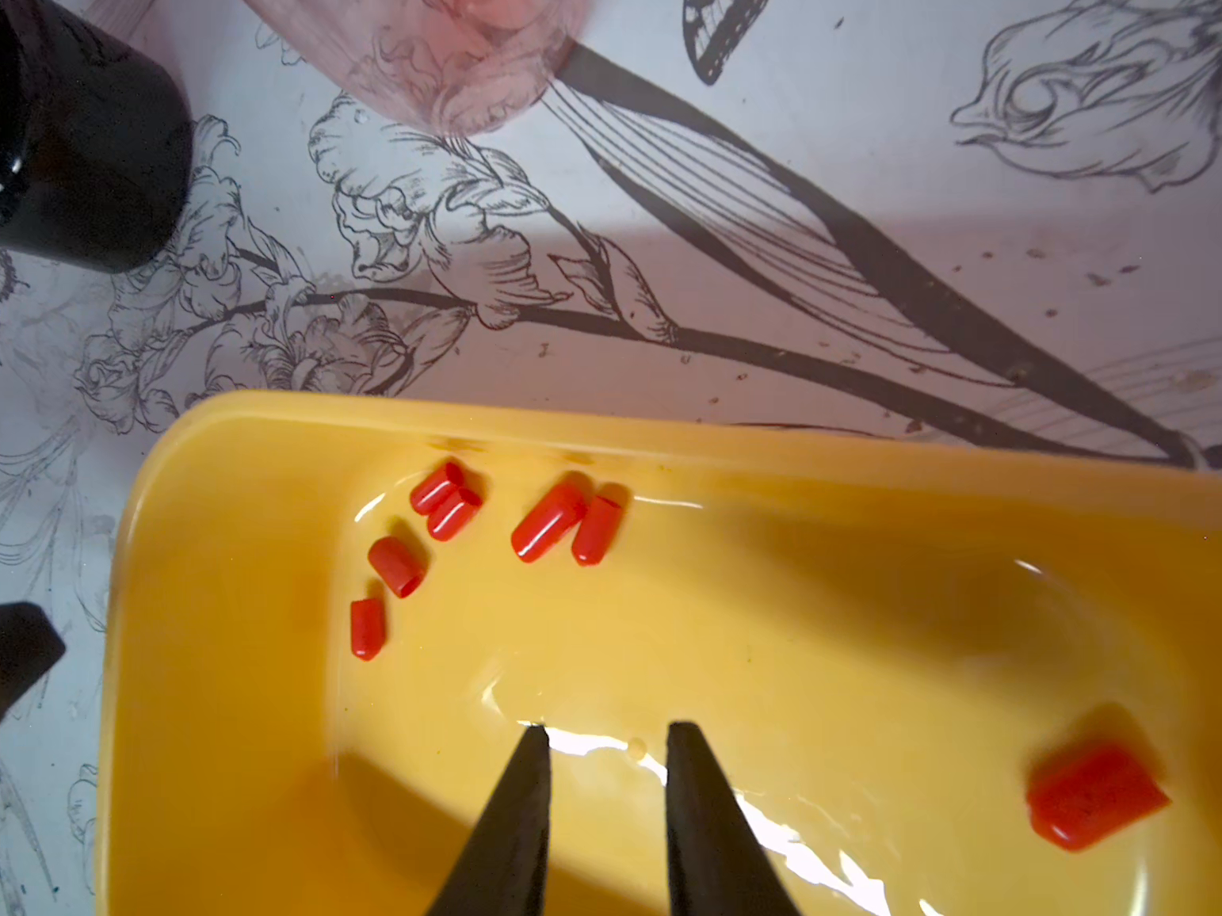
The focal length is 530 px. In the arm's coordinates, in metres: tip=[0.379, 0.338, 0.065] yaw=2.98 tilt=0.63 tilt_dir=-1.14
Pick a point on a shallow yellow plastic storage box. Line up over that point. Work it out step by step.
Shallow yellow plastic storage box: pixel (899, 614)
Going straight down, the gripper lands at: (685, 665)
Error right in the image ≈ 0.051 m
Error up in the image ≈ 0.017 m
Image right, in the arm's axes = (cos(yaw), sin(yaw)) = (cos(2.98), sin(2.98)) = (-0.987, 0.161)
Image up, in the arm's axes = (-sin(yaw), cos(yaw)) = (-0.161, -0.987)
Move = error right × image right + error up × image up = 0.051 × (-0.987, 0.161) + 0.017 × (-0.161, -0.987) = (-0.053, -0.009) m
New position = tip + move = (0.379, 0.338) + (-0.053, -0.009) = (0.326, 0.329) m
Distance to move = √((-0.053)² + (-0.009)²) = 0.054 m
Lined up before moving (within 0.02 m)? 0.054 ≥ 0.02, so no
